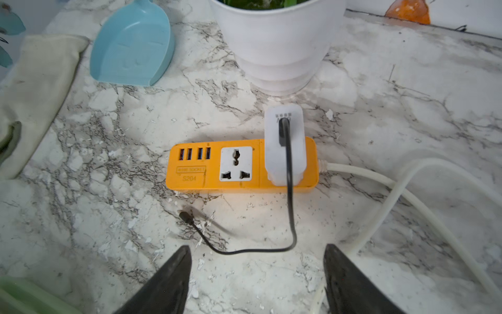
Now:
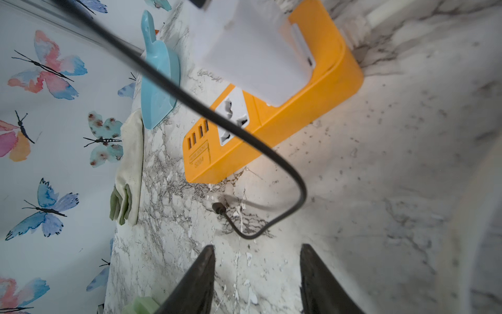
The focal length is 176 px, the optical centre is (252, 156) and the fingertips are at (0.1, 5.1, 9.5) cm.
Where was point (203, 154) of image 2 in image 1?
[196, 174]
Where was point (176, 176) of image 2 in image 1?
[128, 159]
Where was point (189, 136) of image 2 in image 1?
[183, 149]
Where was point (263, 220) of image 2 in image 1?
[224, 240]
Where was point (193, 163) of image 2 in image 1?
[181, 175]
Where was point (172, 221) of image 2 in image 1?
[103, 202]
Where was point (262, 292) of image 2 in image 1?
[205, 290]
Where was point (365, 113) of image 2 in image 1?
[308, 206]
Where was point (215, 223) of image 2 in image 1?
[171, 226]
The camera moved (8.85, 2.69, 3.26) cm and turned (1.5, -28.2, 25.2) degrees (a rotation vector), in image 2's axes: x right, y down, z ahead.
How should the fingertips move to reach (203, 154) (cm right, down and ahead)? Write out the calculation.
Match in image 1: (196, 174)
Lens distortion: small
Without the rotation = (196, 174) rotated by (-1.5, 28.2, -25.2) degrees = (296, 181)
Shift in x = 296 - 203 = 93 px
Pixels from centre = 296 - 252 = 44 px
Depth = (focal length × move right - pixels from centre × move ahead) / shift = (176 × 8.85 - 44 × 3.26) / 93 = (1557.6 - 143.44) / 93 = 1414.16 / 93 = 15.2 cm
Right of the camera = (x - centre x) × depth / focal length = (203 - 252) × 15.2 / 176 = -4.2 cm
Down from the camera = (y - centre y) × depth / focal length = (154 - 156) × 15.2 / 176 = -0.2 cm
From the fingertips = (right, down, depth) - fingertips = (-4.2, -0.2, 15.2) - (0.1, 5.1, 9.5) = (-4.3, -5.3, 5.7) cm
Would the fingertips close on that exact spot? no
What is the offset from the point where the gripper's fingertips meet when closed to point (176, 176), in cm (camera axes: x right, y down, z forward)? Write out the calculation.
Match in image 1: (128, 159)
Lens distortion: small
Without the rotation = (128, 159) rotated by (-1.5, 28.2, -25.2) degrees = (239, 189)
Shift in x = 239 - 176 = 63 px
Pixels from centre = 239 - 252 = -13 px
Depth = (focal length × move right - pixels from centre × move ahead) / shift = (176 × 8.85 - (-13) × 3.26) / 63 = (1557.6 - (-42.38)) / 63 = 1599.98 / 63 = 25.4 cm
Right of the camera ≈ -10.9 cm
Down from the camera ≈ 2.7 cm
From the fingertips = (right, down, depth) - fingertips = (-10.9, 2.7, 25.4) - (0.1, 5.1, 9.5) = (-11.0, -2.4, 15.9) cm
Would the fingertips close on that exact spot? no
